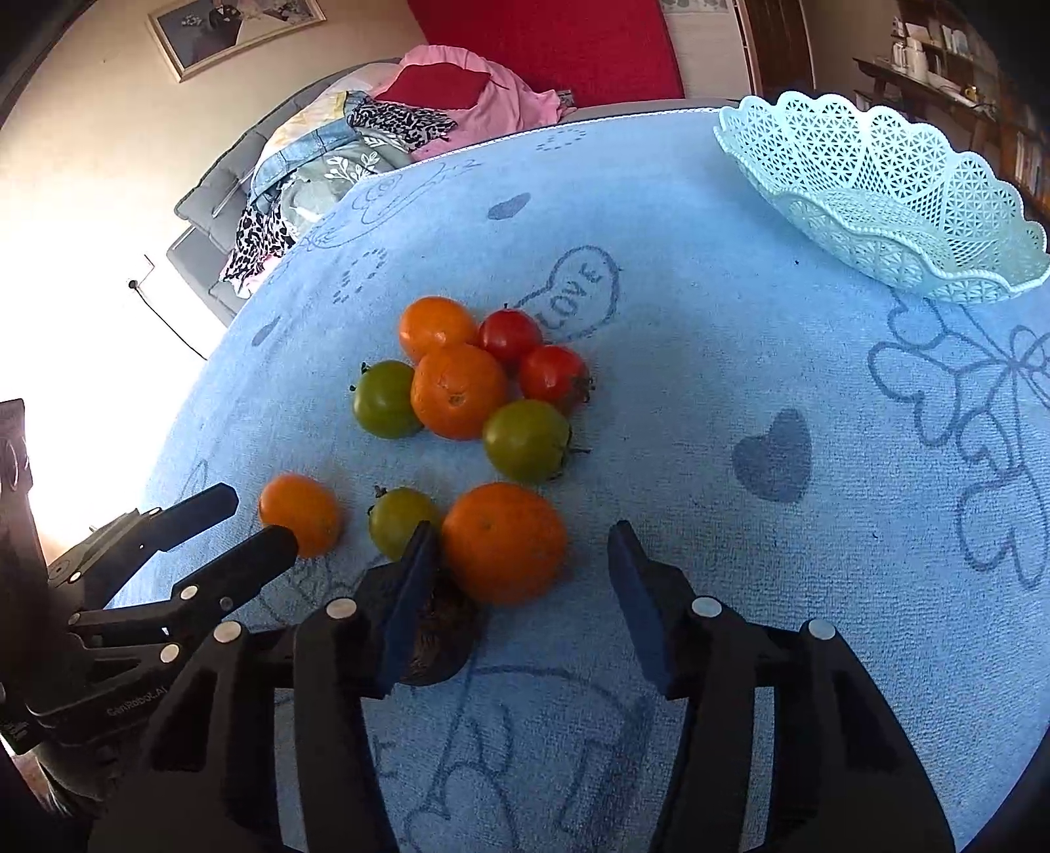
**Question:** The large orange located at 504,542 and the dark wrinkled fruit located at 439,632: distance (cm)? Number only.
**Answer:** 3.5

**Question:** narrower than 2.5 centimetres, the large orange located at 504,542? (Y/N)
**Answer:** N

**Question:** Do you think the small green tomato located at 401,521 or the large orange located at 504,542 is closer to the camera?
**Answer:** large orange

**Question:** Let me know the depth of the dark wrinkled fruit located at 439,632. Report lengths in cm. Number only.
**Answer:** 10.9

